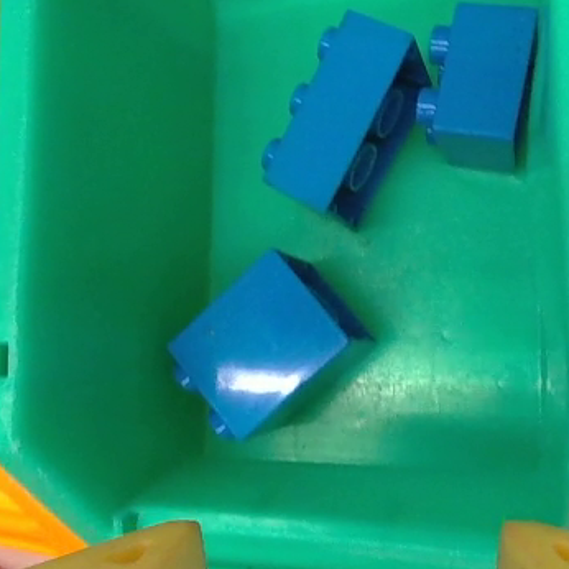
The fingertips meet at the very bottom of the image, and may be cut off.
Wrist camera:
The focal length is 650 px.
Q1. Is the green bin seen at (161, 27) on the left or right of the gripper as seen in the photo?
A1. left

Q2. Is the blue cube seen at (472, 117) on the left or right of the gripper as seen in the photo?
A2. right

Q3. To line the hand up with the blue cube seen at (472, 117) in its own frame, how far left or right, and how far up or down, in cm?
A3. 2.9 right, 4.7 up

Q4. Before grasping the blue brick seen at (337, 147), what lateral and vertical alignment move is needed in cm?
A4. 0.2 left, 3.9 up

